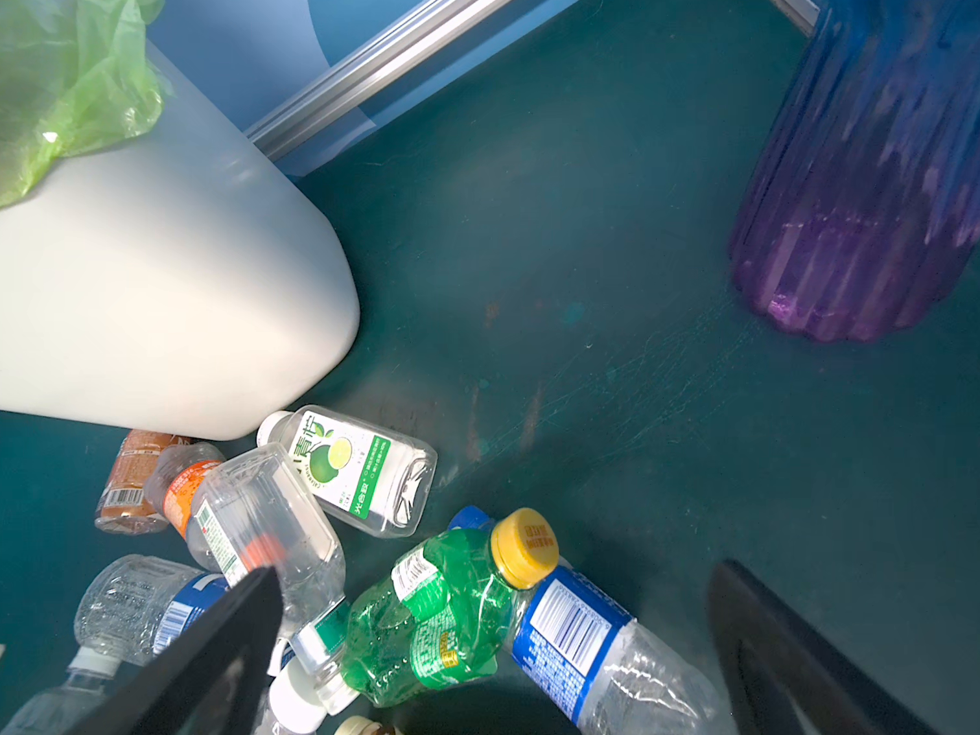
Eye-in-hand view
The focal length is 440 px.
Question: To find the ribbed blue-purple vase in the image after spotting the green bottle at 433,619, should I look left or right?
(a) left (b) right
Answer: b

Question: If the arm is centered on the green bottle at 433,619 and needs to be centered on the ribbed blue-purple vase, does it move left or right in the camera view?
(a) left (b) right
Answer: b

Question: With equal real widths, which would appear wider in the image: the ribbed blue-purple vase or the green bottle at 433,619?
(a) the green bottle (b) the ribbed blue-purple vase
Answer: b

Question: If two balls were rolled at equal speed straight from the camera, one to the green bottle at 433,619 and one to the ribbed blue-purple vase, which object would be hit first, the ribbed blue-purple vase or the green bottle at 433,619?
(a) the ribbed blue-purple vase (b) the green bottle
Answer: a

